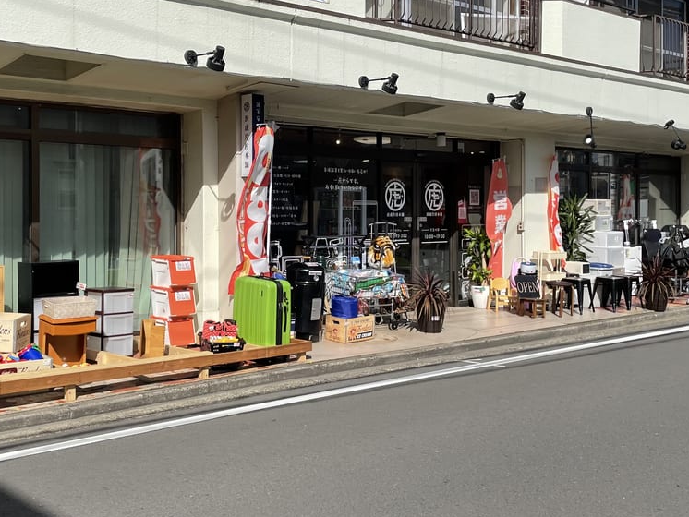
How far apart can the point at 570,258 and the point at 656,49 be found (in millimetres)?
4658

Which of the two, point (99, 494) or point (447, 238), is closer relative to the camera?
point (99, 494)

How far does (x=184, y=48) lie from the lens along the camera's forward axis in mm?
9051

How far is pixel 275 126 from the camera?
10567 mm

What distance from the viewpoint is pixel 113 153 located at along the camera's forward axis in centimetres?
1061

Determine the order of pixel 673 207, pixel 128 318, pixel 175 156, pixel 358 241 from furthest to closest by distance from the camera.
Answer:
1. pixel 673 207
2. pixel 358 241
3. pixel 175 156
4. pixel 128 318

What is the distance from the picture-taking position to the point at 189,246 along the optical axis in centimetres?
1118

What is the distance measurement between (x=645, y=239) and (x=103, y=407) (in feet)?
40.0

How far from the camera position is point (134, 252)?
35.8ft

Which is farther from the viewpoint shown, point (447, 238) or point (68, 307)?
point (447, 238)

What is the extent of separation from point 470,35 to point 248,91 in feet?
12.7

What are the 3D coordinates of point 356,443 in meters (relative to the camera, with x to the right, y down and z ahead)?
(0.08, 1.42, 6.75)

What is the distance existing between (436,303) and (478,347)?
92cm

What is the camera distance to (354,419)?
7552 millimetres

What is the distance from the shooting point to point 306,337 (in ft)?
37.0

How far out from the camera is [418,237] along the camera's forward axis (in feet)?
47.6

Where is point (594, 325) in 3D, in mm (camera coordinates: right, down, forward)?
(3834, 1018, 13514)

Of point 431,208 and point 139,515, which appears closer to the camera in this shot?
point 139,515

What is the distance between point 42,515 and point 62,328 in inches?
141

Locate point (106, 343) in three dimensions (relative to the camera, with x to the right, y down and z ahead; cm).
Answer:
(-258, 92, 935)

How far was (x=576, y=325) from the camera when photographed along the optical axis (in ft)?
43.4

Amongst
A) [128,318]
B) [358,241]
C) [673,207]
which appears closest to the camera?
[128,318]

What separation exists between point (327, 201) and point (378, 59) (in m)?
2.61
